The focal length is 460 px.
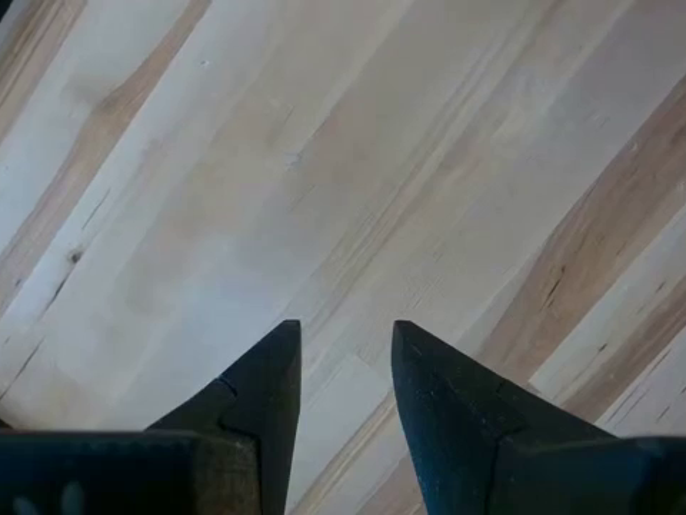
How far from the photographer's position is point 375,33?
0.250 metres

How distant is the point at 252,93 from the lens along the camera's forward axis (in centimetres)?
25.3

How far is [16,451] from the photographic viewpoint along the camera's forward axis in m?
0.033

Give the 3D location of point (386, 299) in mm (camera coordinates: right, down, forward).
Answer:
(24, 24, 264)

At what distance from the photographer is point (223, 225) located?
0.856 ft

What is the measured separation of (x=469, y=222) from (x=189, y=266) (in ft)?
0.526

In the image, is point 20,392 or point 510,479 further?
point 20,392

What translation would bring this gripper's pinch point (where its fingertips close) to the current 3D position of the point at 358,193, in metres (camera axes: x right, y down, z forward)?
(0.006, -0.055, 0.148)

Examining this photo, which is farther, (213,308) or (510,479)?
(213,308)

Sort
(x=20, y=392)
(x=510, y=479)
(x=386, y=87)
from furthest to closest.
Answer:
1. (x=20, y=392)
2. (x=386, y=87)
3. (x=510, y=479)

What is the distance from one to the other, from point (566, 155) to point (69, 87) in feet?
0.916

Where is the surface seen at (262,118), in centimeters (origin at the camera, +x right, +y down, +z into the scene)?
(-4.5, -7.7, 25.5)

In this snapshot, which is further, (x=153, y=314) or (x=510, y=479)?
(x=153, y=314)

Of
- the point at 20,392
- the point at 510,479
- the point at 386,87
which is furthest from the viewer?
the point at 20,392

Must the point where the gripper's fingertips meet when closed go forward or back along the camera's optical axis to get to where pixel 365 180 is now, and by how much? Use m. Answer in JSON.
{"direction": "forward", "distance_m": 0.148}

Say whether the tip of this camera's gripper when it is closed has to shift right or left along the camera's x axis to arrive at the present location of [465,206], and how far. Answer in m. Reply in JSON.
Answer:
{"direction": "right", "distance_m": 0.064}

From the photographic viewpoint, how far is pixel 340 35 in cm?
25.0

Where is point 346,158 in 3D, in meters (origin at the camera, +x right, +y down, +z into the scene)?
(0.002, -0.055, 0.256)

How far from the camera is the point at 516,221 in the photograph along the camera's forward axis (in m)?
0.259

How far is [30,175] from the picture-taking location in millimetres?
259

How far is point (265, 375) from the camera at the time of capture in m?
0.074

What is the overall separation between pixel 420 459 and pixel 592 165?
0.222 m

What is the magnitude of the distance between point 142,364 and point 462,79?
9.61 inches

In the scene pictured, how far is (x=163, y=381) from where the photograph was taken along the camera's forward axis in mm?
271

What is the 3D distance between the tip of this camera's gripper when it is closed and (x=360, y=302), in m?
0.155

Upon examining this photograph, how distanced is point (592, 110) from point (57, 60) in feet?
0.972
